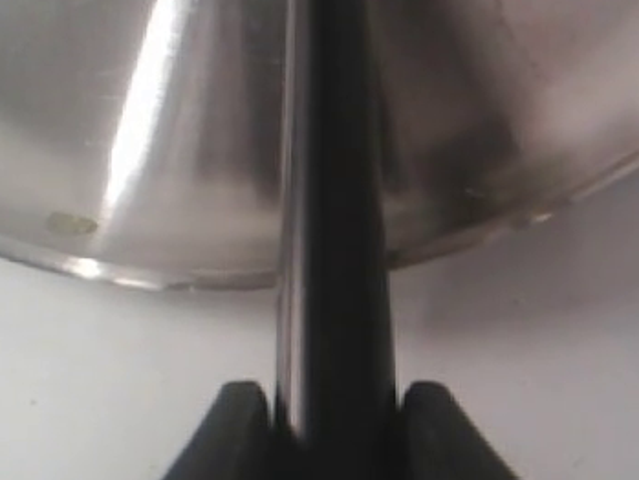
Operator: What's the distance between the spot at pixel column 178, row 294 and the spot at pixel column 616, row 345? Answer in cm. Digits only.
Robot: 8.3
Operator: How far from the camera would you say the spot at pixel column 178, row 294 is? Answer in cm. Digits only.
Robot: 17.8
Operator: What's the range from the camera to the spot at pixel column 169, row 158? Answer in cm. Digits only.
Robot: 18.3
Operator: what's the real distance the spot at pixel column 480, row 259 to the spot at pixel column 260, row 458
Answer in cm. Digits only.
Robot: 7.8
